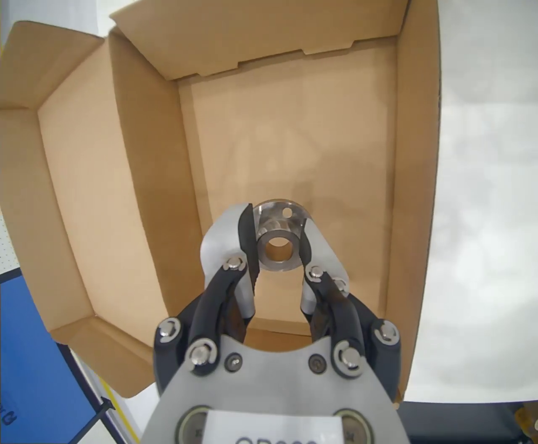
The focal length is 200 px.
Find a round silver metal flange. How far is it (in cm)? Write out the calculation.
Location: (279, 218)
Edge pixels: (280, 199), (288, 270)
Span in pixels = sqrt((288 - 280)^2 + (270 - 199)^2) = 71 px
Actual span ≈ 5.0 cm
Distance = focal length * actual span / span in pixels = 200 * 5.0 / 71 = 14.1 cm
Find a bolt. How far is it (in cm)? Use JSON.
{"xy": [199, 356], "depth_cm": 5.9}
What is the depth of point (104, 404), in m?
1.51
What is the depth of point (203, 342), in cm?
6.2
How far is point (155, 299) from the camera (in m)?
0.20
